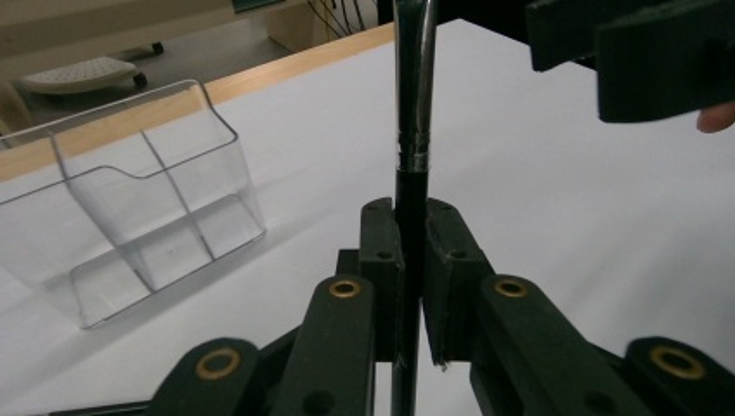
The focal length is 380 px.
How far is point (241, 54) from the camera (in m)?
1.866
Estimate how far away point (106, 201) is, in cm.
18.9
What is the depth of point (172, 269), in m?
0.241
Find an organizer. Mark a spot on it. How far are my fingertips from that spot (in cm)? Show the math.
Where the fingertips would meet: at (400, 232), depth: about 11.4 cm
Organizer: at (129, 203), depth: about 19.7 cm
Forward = object depth - fingertip depth = 19.7 - 11.4 = 8.3 cm
Right of the fingertips: about -13.5 cm
Down from the fingertips: about -1.0 cm
Distance = sqrt(forward^2 + right^2 + down^2) = sqrt(8.3^2 + (-13.5)^2 + (-1.0)^2) = 15.9 cm
